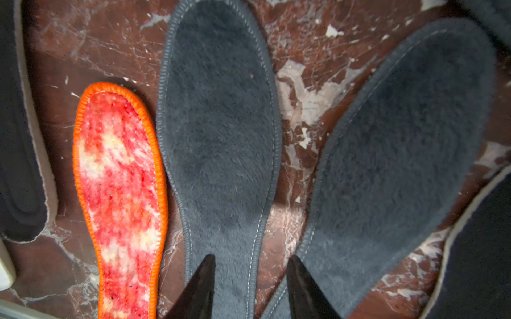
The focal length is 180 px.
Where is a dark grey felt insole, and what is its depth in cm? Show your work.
Location: (402, 147)
Edge pixels: (338, 121), (453, 202)
Apparent span = sqrt((453 - 338)^2 + (202 - 121)^2) = 141 px
True span: about 8.3 cm
Depth = focal length * true span / apparent span = 180 * 8.3 / 141 = 10.6 cm
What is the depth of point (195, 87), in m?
0.114
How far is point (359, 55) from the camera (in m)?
0.103
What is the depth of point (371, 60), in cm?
10.3
